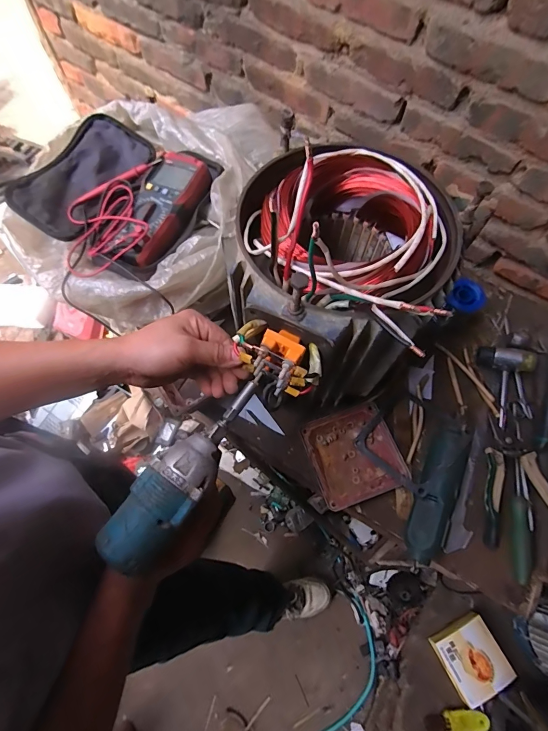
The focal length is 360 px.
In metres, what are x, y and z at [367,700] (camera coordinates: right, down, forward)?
(0.278, 0.994, 1.075)

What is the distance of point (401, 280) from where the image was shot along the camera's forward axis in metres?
0.321

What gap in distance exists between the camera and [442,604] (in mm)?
1144

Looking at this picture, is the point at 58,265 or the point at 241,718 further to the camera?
the point at 241,718

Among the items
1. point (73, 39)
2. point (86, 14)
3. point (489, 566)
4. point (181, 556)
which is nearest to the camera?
point (181, 556)

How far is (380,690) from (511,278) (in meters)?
1.215

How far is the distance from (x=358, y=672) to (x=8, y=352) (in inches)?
51.68

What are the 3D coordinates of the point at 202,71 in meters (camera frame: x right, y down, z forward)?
(-0.178, -0.739, 0.909)

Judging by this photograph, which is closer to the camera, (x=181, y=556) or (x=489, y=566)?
(x=181, y=556)

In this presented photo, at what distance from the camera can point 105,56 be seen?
1.077m

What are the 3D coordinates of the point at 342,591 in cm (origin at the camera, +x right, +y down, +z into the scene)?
(22.1, 73.5, 117.7)

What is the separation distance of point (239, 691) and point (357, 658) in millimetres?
369

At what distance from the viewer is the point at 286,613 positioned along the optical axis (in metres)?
1.056

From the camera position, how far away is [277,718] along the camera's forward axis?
1.049 meters

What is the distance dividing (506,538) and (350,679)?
3.122 feet

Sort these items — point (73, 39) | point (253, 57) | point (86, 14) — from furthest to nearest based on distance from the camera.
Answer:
point (73, 39)
point (86, 14)
point (253, 57)

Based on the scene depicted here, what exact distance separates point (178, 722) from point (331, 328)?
1316 millimetres

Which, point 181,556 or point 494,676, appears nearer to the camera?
point 181,556

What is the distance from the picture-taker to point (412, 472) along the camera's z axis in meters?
0.518

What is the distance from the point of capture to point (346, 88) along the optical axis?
2.387 ft

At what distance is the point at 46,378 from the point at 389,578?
1.212m

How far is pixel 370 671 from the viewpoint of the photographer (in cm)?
110.1

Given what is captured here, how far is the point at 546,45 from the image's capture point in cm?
51.6
